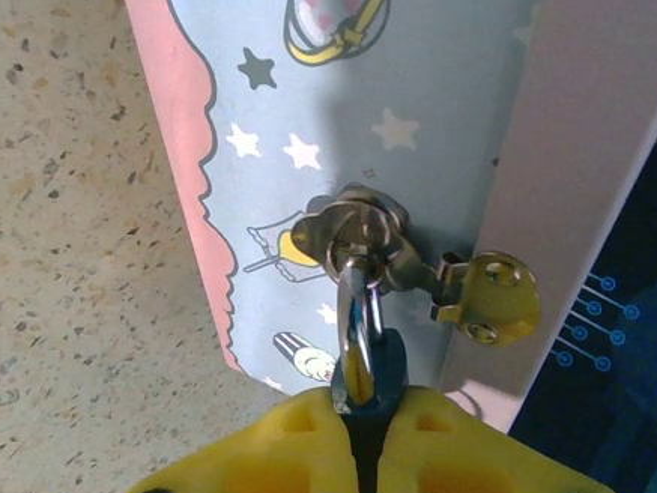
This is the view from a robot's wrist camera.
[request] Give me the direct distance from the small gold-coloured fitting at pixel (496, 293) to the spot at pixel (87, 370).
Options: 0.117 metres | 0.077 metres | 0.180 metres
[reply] 0.117 metres
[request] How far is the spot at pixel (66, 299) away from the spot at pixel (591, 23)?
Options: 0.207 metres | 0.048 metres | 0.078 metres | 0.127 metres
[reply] 0.127 metres
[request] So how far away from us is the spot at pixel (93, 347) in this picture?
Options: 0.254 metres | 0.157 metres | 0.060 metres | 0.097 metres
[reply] 0.157 metres
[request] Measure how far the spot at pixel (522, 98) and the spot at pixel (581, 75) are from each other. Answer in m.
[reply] 0.007 metres
